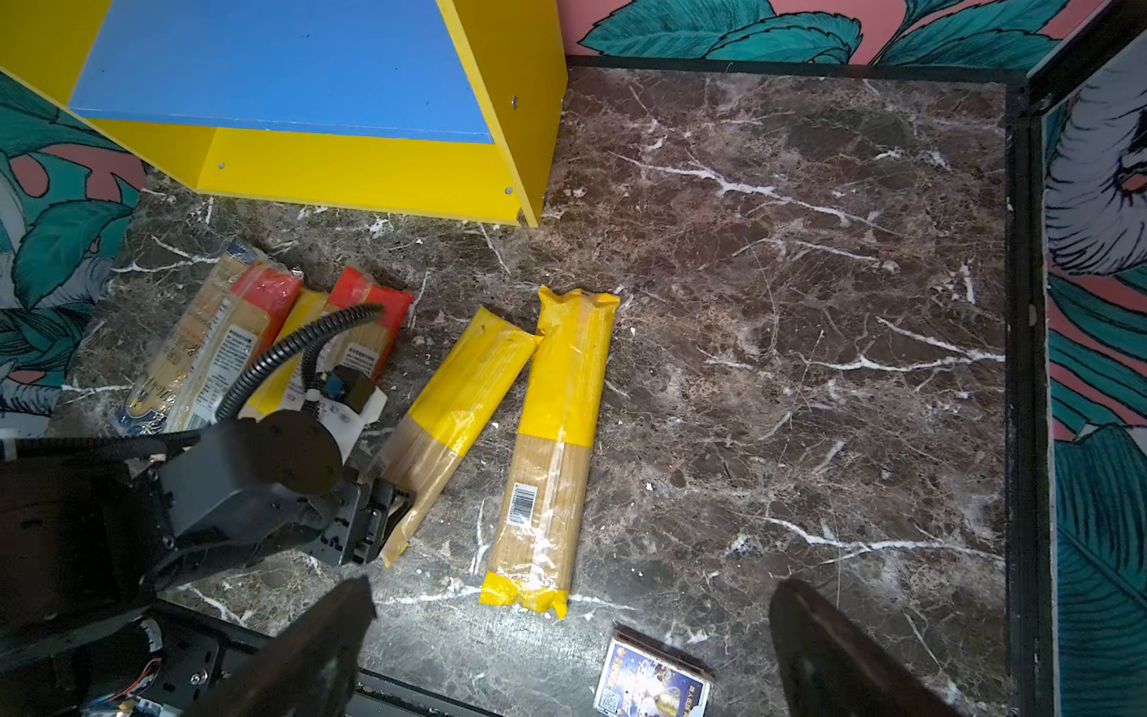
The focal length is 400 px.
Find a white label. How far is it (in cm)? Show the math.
Location: (236, 345)
Edges: (199, 418), (244, 330)
Span in pixels = sqrt((244 - 199)^2 + (418 - 330)^2) = 99 px
Real span ≈ 10.6 cm
Depth = focal length * real span / span in pixels = 400 * 10.6 / 99 = 42.8 cm
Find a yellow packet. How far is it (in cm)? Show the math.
Location: (539, 524)
Edges: (515, 443), (590, 457)
Span in pixels = sqrt((590 - 515)^2 + (457 - 443)^2) = 76 px
Real span ≈ 7.8 cm
Depth = focal length * real span / span in pixels = 400 * 7.8 / 76 = 41.1 cm
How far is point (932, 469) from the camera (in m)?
0.385
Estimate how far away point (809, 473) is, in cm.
39.9
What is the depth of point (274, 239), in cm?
54.2
